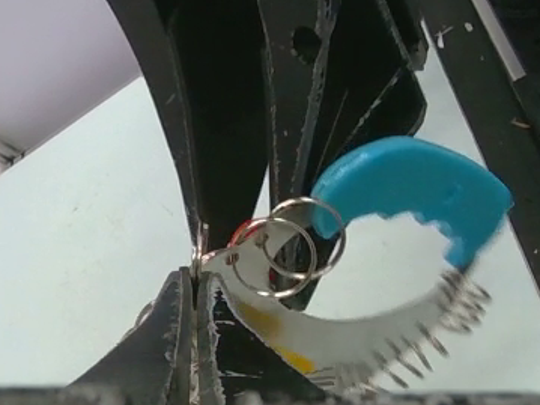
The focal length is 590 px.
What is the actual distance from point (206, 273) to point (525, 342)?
297mm

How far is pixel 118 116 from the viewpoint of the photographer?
782mm

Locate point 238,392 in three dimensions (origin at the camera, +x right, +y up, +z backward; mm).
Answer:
(-4, -25, -76)

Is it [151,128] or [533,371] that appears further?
[151,128]

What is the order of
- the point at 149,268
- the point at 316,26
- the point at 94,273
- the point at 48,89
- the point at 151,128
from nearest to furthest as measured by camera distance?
the point at 316,26, the point at 149,268, the point at 94,273, the point at 151,128, the point at 48,89

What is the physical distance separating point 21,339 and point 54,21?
43.7 centimetres

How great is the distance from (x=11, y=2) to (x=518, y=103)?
64.5 centimetres

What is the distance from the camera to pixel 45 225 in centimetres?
76.2

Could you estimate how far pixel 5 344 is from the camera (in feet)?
2.255

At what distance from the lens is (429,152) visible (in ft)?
0.528

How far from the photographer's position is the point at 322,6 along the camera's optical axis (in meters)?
0.147

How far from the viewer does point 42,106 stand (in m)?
0.915

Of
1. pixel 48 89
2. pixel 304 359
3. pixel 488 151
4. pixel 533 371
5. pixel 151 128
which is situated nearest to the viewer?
pixel 304 359

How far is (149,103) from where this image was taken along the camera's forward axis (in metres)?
0.752

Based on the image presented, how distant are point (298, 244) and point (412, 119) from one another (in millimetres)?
64

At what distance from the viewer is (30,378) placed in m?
0.630

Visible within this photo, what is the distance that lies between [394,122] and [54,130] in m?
0.867

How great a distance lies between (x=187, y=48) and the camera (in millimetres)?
177

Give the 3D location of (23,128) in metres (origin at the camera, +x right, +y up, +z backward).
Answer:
(-0.414, 0.124, -0.947)

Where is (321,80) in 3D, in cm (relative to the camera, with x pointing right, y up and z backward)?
(1.3, 3.2, -15.9)

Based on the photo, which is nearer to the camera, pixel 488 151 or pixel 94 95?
pixel 488 151

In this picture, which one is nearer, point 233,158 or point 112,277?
point 233,158

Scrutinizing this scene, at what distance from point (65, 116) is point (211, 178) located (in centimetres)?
82.5
